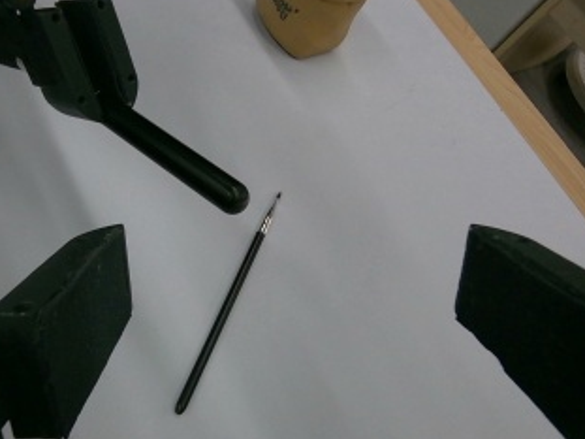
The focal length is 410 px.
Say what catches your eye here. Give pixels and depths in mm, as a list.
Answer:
- thick handle (181,159): 143 mm
- thin paintbrush (230,298): 237 mm

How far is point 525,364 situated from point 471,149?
335 mm

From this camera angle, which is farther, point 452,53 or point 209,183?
point 452,53

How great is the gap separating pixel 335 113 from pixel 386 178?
67mm

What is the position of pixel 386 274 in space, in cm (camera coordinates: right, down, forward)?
(6.4, 3.8, 29.1)

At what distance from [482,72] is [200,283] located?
1.385ft

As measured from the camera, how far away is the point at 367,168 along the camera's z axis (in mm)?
327

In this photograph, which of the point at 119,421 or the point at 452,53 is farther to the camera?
the point at 452,53

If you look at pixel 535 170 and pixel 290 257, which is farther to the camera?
pixel 535 170

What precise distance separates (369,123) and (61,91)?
25.8cm

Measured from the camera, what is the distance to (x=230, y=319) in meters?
0.235

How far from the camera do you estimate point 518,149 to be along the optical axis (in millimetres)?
410

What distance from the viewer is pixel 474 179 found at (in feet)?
1.207

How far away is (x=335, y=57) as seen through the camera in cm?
37.2

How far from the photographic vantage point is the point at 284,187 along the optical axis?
290mm

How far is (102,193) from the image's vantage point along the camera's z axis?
237 millimetres

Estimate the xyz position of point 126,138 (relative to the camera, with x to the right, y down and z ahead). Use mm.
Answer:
(-64, -31, 152)

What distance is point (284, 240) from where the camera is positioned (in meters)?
0.271
